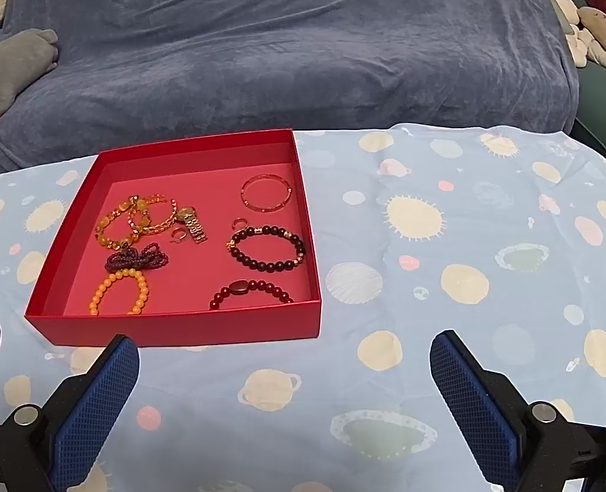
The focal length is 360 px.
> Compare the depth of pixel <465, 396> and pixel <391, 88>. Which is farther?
pixel <391, 88>
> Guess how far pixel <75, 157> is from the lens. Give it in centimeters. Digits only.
83.0
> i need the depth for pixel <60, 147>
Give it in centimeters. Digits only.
80.8
